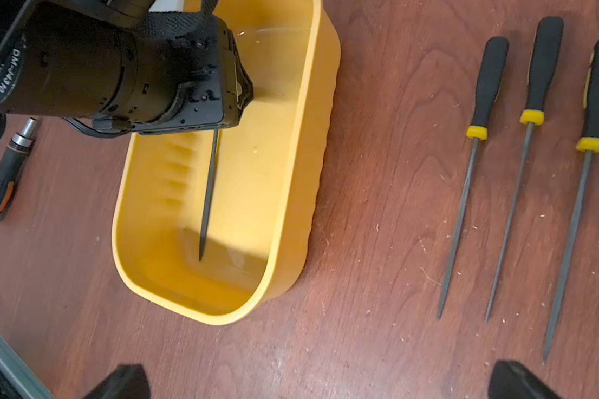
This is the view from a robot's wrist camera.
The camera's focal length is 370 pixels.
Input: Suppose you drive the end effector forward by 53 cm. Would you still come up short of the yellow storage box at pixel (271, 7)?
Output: no
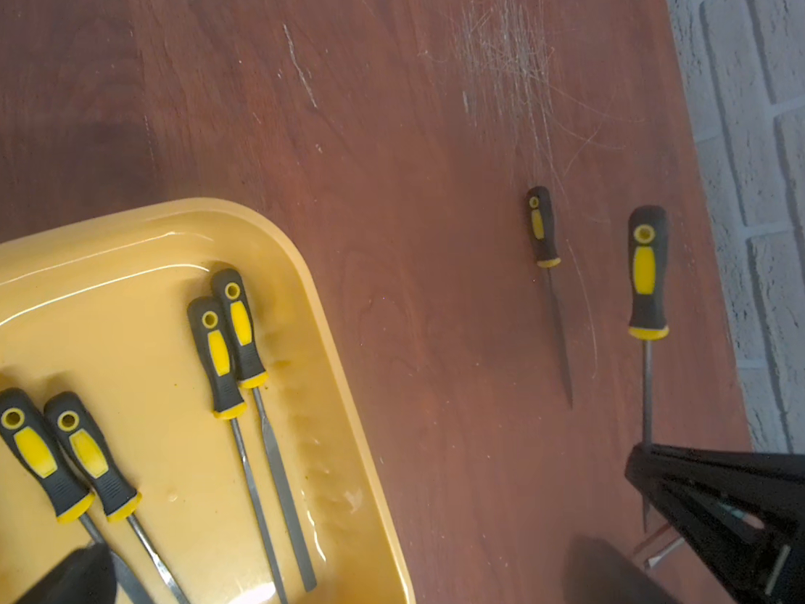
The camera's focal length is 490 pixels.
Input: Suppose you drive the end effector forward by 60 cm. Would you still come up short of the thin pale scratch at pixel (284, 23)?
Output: no
